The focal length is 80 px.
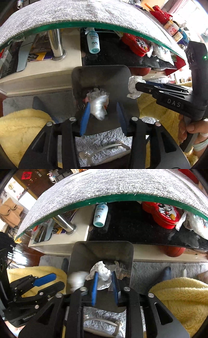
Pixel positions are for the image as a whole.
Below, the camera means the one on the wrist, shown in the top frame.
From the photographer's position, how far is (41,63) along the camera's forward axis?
0.641ft

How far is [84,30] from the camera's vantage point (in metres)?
0.307

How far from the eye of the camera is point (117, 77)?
24.8cm

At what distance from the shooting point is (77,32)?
0.288m

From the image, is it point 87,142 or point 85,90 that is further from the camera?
point 87,142

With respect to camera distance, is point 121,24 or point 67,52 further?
point 67,52

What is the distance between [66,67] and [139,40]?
14.43 inches

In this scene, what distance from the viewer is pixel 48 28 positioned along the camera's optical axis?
0.071m

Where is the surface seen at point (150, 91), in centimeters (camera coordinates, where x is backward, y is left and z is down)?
(-12.2, -8.0, 1.4)

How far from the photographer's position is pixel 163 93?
0.082 metres

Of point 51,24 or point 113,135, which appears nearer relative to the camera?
point 51,24

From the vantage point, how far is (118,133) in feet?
1.328

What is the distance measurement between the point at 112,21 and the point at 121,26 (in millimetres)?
17

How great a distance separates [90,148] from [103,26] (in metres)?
0.506

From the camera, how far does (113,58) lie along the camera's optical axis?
301mm

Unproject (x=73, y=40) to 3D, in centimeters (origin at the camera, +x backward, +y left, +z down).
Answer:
(-26.6, 12.2, -17.3)

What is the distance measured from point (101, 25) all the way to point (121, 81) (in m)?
0.180

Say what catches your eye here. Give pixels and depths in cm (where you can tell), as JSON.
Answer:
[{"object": "glass-edged table", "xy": [91, 24]}, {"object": "clear plastic wrap", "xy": [98, 105]}, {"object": "trash bin", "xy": [101, 76], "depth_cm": 23.4}]
